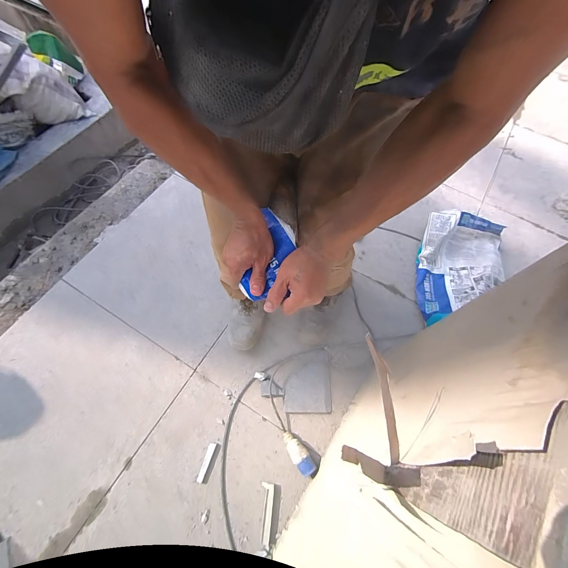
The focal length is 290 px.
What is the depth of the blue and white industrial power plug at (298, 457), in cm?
80.5
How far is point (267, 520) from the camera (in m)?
0.750
